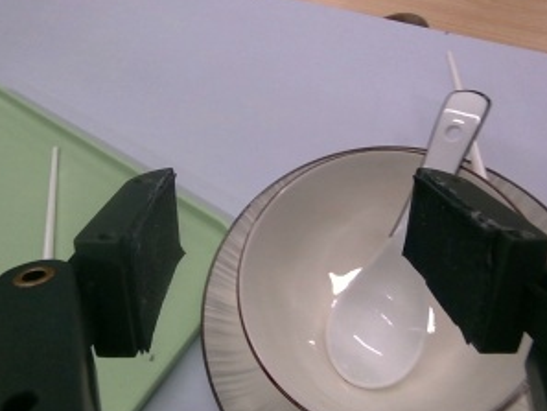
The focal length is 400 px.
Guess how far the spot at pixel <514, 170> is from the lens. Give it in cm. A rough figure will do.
approximately 24 cm

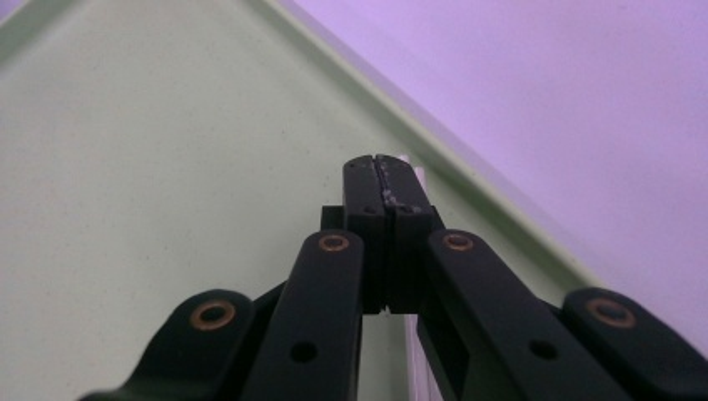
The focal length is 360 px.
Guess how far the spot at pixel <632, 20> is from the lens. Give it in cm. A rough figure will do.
approximately 11 cm

